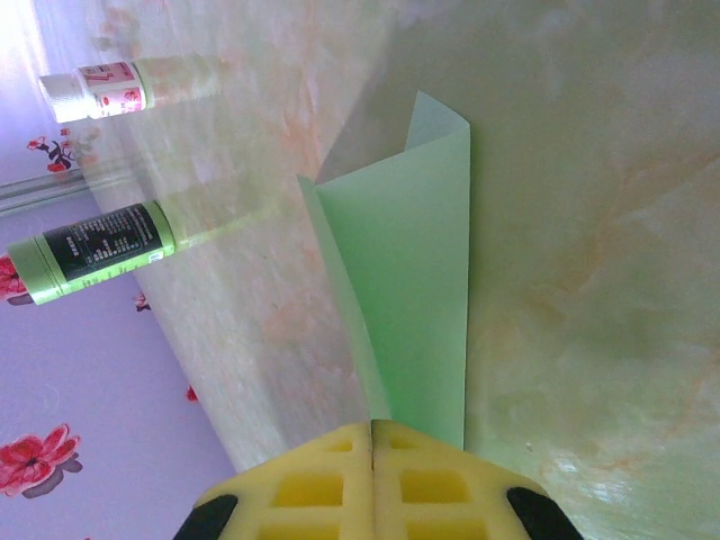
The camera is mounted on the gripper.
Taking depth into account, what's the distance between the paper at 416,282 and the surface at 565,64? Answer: About 0.063 m
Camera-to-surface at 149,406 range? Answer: About 0.680 m
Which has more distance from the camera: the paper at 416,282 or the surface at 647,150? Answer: The paper at 416,282
